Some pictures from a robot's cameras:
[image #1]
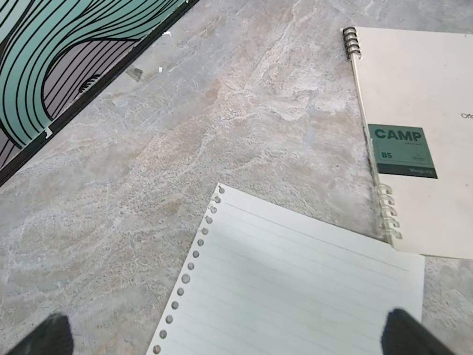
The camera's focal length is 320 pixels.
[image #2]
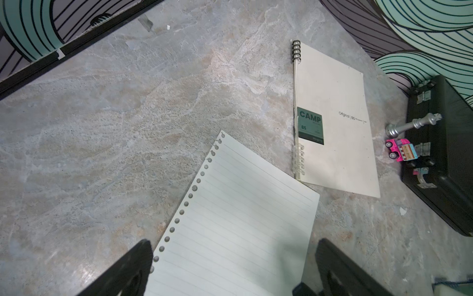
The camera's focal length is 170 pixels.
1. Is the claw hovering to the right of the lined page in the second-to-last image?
no
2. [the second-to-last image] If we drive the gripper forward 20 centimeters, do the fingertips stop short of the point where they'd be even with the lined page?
no
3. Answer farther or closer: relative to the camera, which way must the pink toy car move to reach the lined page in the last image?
closer
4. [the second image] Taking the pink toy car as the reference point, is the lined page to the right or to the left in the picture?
left
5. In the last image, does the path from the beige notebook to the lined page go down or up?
down
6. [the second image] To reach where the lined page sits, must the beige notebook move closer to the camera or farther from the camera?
closer
